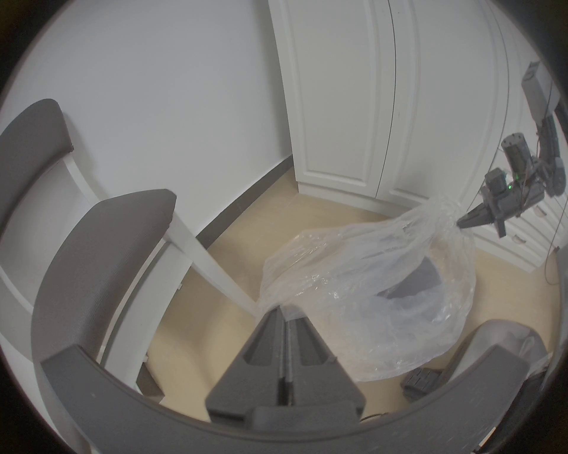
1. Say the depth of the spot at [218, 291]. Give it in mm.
503 mm.
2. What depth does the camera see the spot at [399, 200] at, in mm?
534 mm.
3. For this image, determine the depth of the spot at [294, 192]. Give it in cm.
85.3 cm.
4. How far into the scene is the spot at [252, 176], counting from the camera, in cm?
78.7 cm.
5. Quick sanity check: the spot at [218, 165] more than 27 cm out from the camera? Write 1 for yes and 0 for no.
1
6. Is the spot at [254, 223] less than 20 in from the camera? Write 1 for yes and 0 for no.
0
